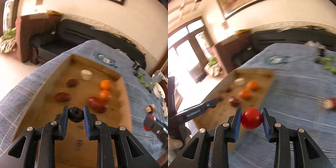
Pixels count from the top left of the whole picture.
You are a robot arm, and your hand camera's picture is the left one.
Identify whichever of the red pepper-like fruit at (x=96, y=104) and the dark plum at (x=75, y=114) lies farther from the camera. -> the red pepper-like fruit
